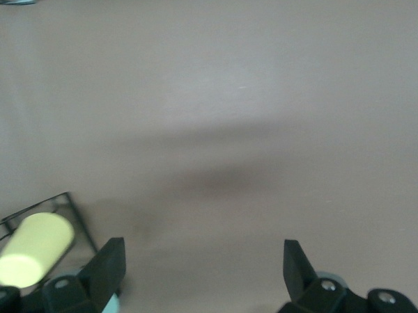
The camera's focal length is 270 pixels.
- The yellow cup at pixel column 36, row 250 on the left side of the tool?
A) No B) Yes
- B
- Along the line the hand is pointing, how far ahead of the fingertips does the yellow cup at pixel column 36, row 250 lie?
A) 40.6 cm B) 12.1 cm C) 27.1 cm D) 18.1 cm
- D
